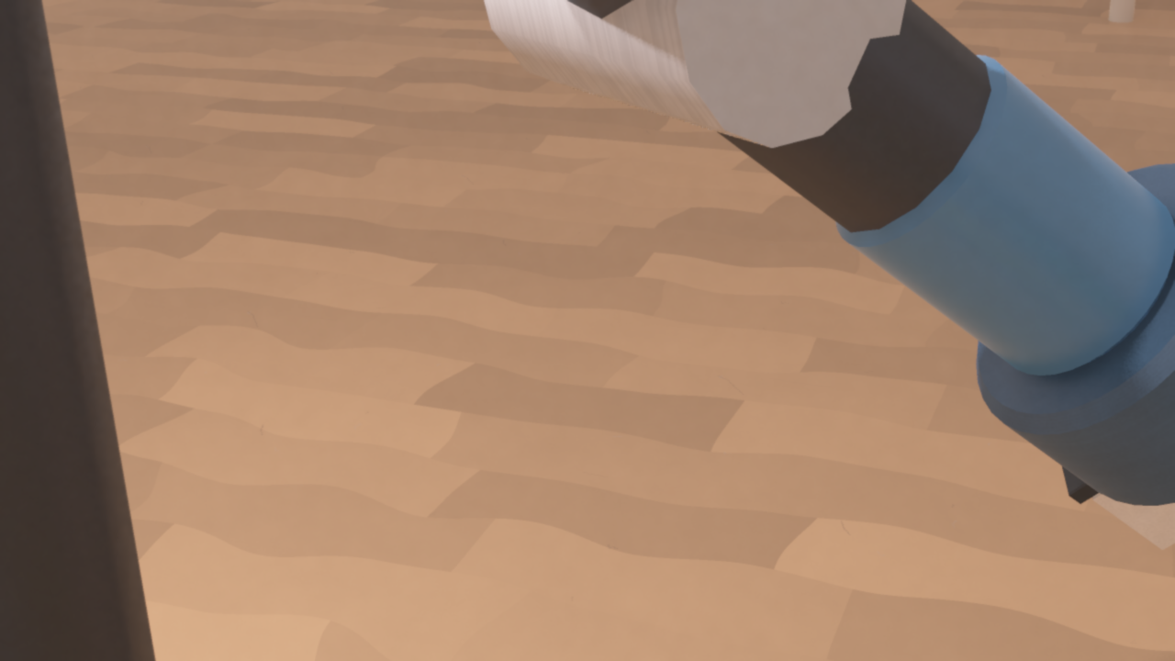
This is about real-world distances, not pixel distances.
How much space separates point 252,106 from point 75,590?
137.9cm

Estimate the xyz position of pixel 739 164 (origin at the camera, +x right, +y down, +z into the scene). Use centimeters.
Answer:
(12.9, -14.1, 124.8)

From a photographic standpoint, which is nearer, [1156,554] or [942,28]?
[942,28]

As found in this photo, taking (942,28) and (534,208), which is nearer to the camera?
(942,28)

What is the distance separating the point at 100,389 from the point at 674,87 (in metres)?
0.165

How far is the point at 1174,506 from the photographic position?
1.347 ft

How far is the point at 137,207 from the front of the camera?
117.8 cm

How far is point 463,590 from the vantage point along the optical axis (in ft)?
2.132

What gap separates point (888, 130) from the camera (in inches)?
12.71

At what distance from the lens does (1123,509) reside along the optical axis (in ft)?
1.354

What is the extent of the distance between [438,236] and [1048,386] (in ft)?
2.507

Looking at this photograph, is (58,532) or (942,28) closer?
(58,532)

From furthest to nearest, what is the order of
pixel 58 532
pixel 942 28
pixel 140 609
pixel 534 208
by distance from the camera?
1. pixel 534 208
2. pixel 942 28
3. pixel 140 609
4. pixel 58 532

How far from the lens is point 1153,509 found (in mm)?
412

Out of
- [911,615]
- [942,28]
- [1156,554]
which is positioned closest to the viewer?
[942,28]

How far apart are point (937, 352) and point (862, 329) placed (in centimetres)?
5.4

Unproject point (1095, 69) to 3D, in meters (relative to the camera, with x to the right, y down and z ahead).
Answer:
(0.533, -0.274, 1.540)

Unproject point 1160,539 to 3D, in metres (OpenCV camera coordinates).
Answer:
(0.164, 0.060, 0.420)

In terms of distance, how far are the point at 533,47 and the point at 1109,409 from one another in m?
0.161

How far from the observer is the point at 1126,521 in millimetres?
416

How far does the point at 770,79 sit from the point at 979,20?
5.202 ft

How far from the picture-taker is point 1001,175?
33.0 cm

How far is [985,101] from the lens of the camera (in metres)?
0.332
